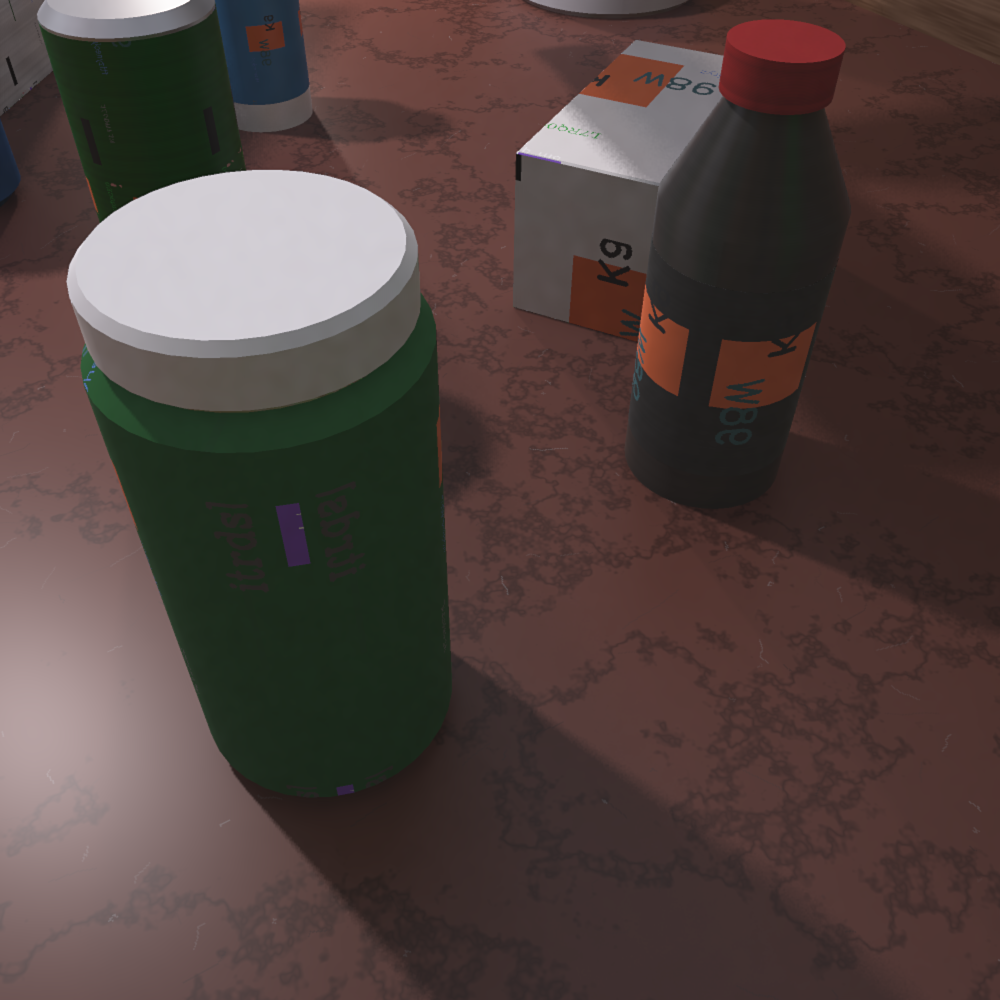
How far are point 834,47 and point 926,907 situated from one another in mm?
215

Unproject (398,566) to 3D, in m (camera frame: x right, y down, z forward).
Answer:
(-0.021, 0.014, 0.206)

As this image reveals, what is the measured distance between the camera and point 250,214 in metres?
0.19

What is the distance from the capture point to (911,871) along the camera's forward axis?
0.805 ft

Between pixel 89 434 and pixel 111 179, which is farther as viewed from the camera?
pixel 89 434

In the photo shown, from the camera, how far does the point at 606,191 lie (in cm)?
36.4

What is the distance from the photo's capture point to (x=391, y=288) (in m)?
0.17

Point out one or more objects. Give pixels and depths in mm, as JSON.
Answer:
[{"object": "jar", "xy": [280, 462], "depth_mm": 171}, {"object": "box", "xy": [605, 186], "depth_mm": 363}]

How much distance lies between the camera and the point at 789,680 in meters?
0.29

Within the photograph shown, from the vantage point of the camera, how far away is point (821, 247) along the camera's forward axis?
0.27 metres

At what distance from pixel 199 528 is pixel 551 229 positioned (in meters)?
0.24

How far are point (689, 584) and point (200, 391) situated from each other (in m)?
0.19

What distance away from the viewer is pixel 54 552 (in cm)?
31.9

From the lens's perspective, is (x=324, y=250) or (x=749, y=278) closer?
(x=324, y=250)

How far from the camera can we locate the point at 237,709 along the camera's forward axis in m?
0.23

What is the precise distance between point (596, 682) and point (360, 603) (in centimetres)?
10.3

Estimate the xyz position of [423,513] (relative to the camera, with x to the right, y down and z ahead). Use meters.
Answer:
(-0.016, 0.003, 0.207)

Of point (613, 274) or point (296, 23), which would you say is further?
point (296, 23)
